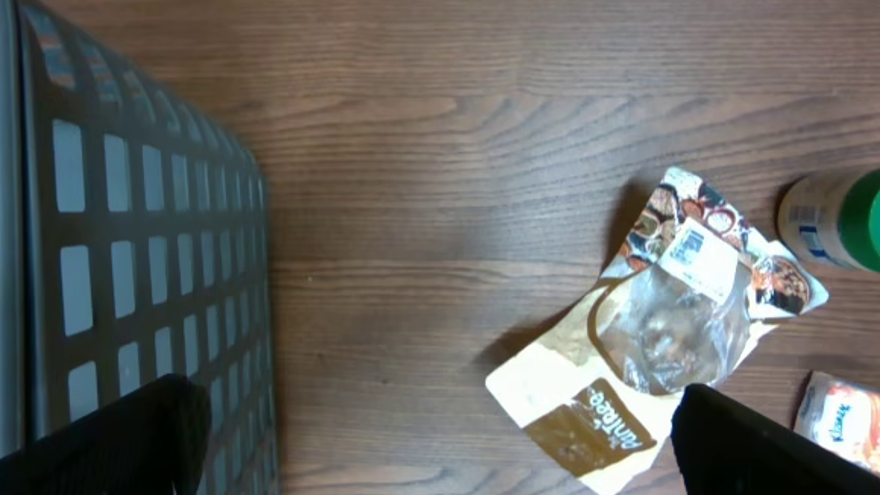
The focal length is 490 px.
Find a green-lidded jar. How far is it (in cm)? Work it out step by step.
Pixel: (850, 208)
Endpoints: (848, 170), (848, 266)
Size in the image = 266 − 170 = 96 px
Physical size ≈ 6.1 cm
Distance from the camera = focal length × physical size / size in the image = 490 × 6.1 / 96 = 31.1 cm
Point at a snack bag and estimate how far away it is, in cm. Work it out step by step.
Pixel: (698, 289)
Endpoints: (552, 458), (752, 229)
Size in the image = √((752 − 552)² + (458 − 229)²) = 304 px
Physical size ≈ 20.7 cm
Distance from the camera = focal length × physical size / size in the image = 490 × 20.7 / 304 = 33.4 cm
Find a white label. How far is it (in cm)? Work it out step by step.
Pixel: (698, 258)
Endpoints: (674, 242), (734, 280)
Size in the image = √((734 − 674)² + (280 − 242)²) = 71 px
Physical size ≈ 4.8 cm
Distance from the camera = focal length × physical size / size in the image = 490 × 4.8 / 71 = 33.1 cm
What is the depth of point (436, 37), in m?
0.369
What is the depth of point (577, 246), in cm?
37.1
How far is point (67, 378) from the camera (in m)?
0.129
